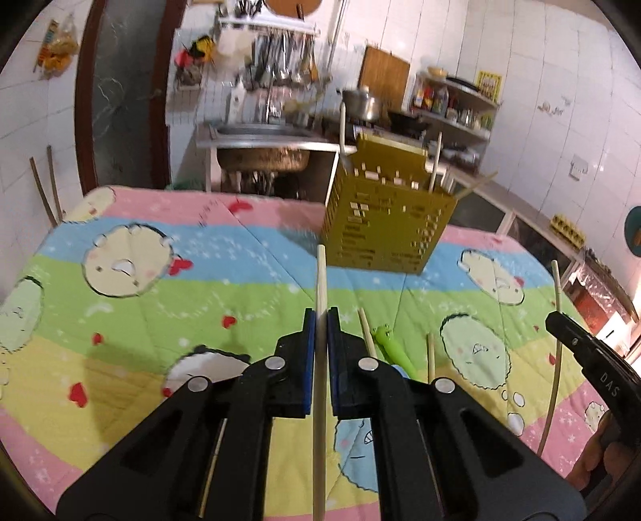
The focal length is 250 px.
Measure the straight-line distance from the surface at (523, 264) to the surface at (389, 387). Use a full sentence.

The surface at (389, 387) lies at a distance from the surface at (523, 264) of about 0.59 metres.

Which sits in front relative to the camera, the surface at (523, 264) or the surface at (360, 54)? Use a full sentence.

Of the surface at (523, 264) and the surface at (360, 54), the shallower in depth is the surface at (523, 264).

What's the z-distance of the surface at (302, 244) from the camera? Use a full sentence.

From where the picture was taken, the surface at (302, 244) is about 0.35 metres away.

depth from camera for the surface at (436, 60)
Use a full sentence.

Seen from the camera, the surface at (436, 60) lies at a depth of 1.48 metres.

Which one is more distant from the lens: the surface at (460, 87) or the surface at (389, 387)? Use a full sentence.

Depth comparison of the surface at (460, 87) and the surface at (389, 387): the farther is the surface at (460, 87).

